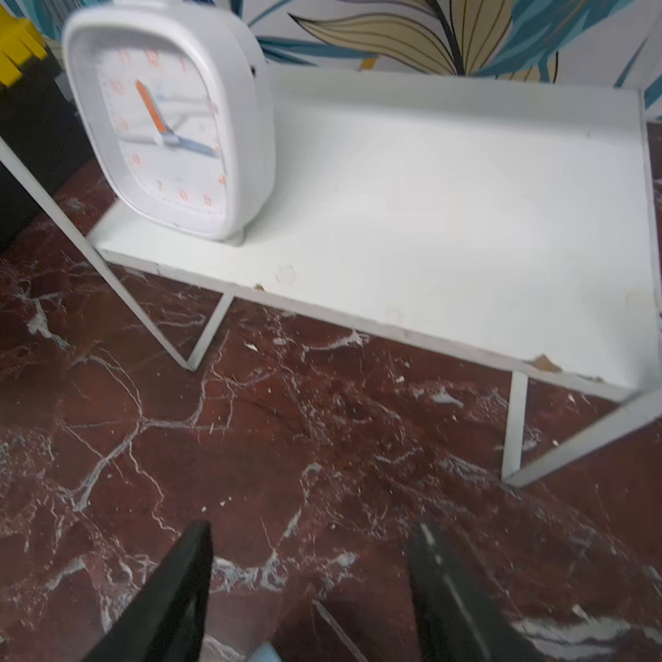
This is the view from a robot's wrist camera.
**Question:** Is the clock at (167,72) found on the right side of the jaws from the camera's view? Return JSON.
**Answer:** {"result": false}

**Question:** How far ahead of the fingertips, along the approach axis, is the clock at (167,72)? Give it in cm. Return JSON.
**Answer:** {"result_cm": 12.4}

